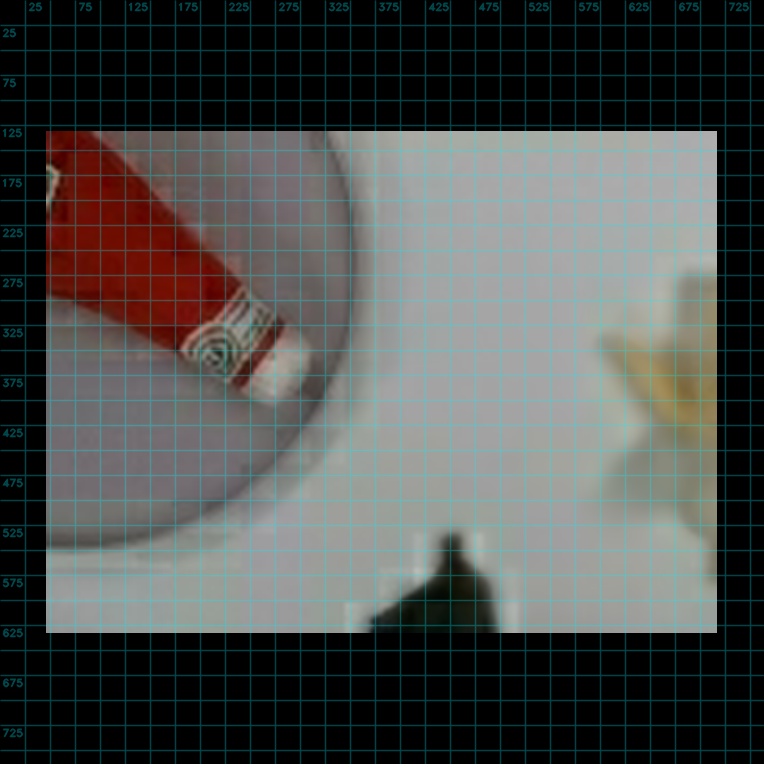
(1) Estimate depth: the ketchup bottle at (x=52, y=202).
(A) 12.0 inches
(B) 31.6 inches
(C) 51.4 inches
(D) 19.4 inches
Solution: (D) 19.4 inches
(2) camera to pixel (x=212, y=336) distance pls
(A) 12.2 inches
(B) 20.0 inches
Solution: (B) 20.0 inches
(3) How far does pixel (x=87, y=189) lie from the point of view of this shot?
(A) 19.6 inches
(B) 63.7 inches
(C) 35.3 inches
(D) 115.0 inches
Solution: (A) 19.6 inches
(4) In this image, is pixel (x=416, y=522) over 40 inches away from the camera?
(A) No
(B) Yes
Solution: (A) No
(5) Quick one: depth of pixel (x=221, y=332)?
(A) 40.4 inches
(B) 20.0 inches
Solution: (B) 20.0 inches
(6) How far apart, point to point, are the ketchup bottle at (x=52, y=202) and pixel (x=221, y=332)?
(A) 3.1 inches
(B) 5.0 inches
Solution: (A) 3.1 inches
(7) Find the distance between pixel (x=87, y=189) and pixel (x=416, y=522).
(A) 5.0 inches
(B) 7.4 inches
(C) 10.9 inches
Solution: (B) 7.4 inches
